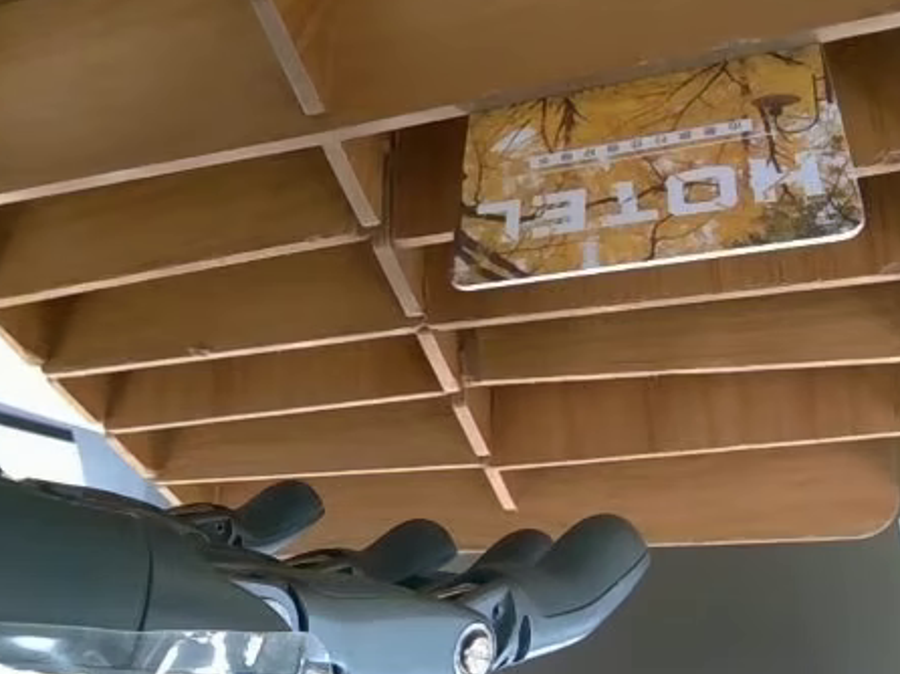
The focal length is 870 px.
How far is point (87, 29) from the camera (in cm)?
17.6
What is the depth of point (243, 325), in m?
0.197
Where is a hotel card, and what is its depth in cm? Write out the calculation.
Pixel: (666, 166)
Endpoints: (461, 192), (845, 140)
Span in pixels = sqrt((845 - 461)^2 + (192 - 140)^2) = 388 px
Physical span: about 5.2 cm
Distance from the camera = focal length * physical span / span in pixels = 870 * 5.2 / 388 = 11.7 cm
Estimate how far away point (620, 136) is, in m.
0.125
